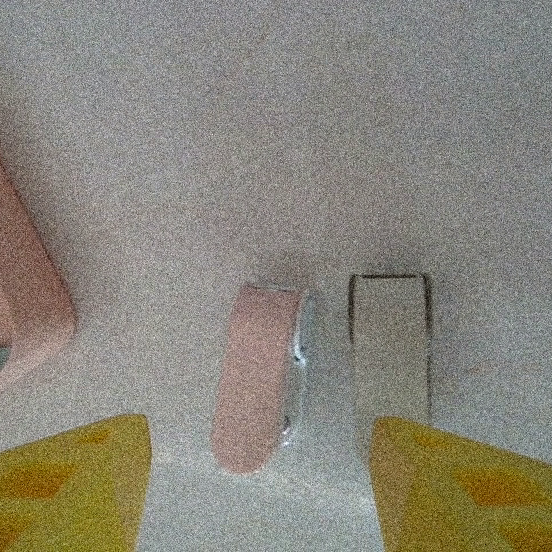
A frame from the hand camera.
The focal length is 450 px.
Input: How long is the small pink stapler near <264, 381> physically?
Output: roughly 2.5 inches
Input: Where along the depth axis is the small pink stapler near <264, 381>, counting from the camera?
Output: roughly 5.9 inches
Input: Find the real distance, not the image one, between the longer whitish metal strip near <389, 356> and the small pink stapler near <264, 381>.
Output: roughly 1.6 inches
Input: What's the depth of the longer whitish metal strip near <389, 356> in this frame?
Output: roughly 5.4 inches
